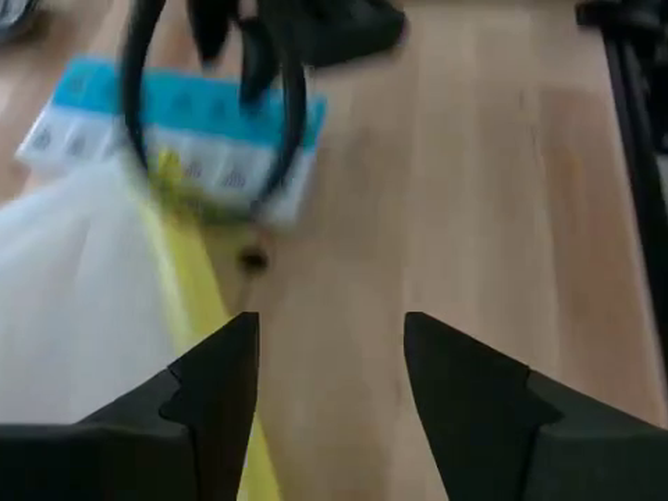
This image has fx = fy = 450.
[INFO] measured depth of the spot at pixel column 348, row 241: 28.2 cm.
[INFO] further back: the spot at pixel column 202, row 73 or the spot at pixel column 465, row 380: The spot at pixel column 202, row 73.
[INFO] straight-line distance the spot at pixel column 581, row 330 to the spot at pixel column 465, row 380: 21.6 cm.
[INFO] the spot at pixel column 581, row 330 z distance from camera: 26.2 cm.
